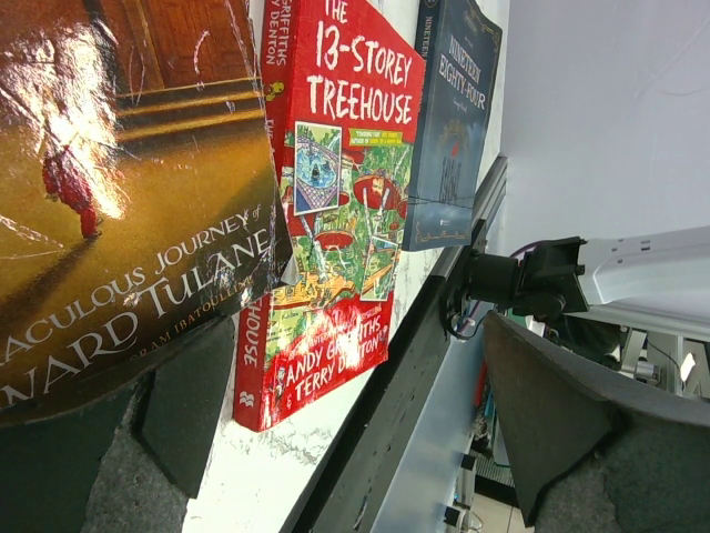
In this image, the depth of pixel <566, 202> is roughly 78.5 cm.
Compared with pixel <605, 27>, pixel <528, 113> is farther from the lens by 11.1 cm.
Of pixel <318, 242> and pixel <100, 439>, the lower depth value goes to pixel <100, 439>.
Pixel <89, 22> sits 9.1 cm from the camera.
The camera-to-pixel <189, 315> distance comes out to 13.0 cm.
